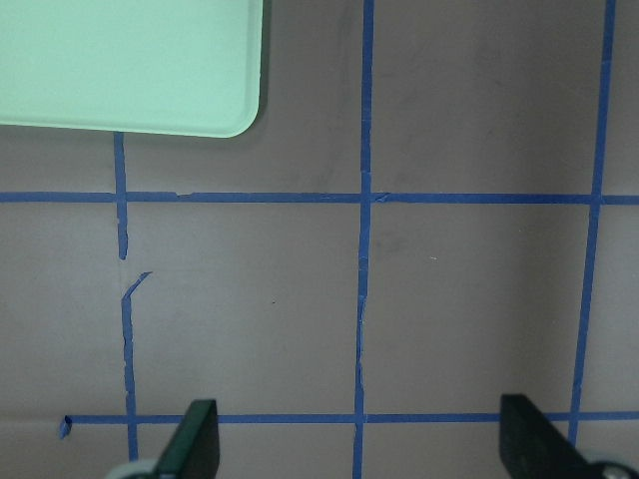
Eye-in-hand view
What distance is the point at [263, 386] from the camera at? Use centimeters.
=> About 47.6 centimeters.
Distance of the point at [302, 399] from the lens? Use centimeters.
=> About 47.9 centimeters from the camera.
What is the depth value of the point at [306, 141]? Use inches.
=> Around 17.7 inches.
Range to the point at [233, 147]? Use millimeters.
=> Roughly 449 millimeters.
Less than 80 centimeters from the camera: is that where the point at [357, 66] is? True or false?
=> true
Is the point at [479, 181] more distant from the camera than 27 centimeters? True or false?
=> true
